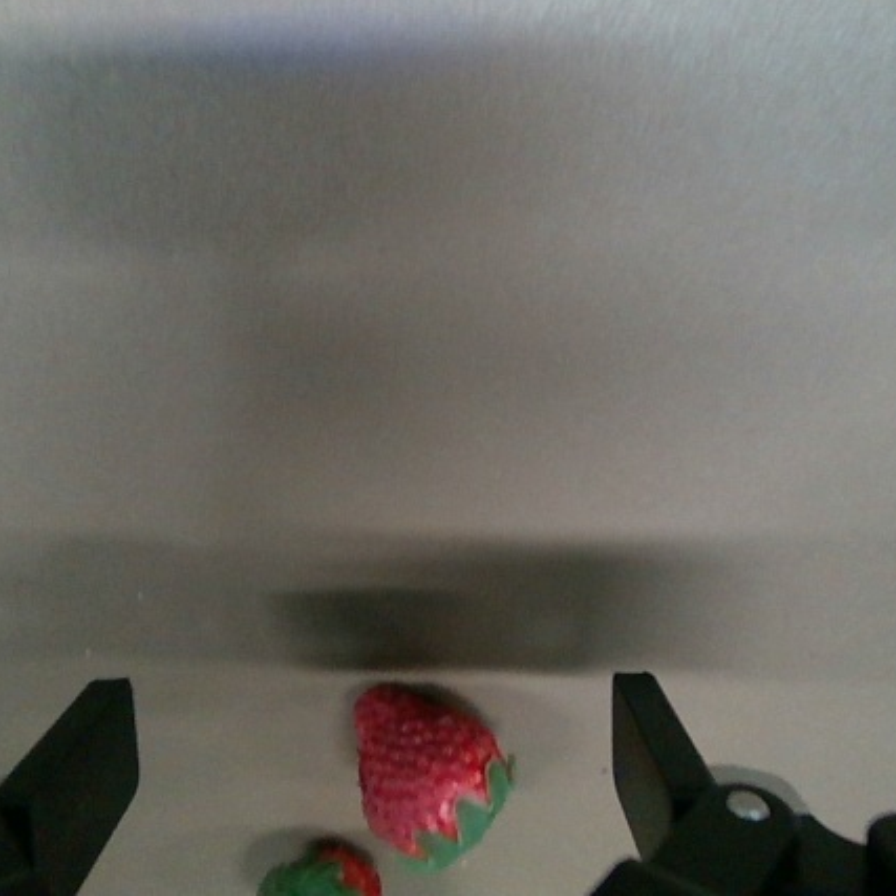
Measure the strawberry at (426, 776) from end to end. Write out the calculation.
Real size ≈ 3.3 cm
Opposite edges: (358, 735), (494, 817)
Size in pixels = √((494 − 358)² + (817 − 735)²) = 159 px
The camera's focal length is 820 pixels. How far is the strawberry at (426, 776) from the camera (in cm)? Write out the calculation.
Depth = focal length × real size ÷ size in pixels = 820 × 3.3 ÷ 159 = 17.0 cm
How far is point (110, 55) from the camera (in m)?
0.128
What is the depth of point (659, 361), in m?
0.144
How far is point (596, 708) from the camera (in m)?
0.179
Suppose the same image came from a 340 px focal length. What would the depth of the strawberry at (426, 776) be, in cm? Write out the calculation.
Depth = focal length × real size ÷ size in pixels = 340 × 3.3 ÷ 159 = 7.1 cm
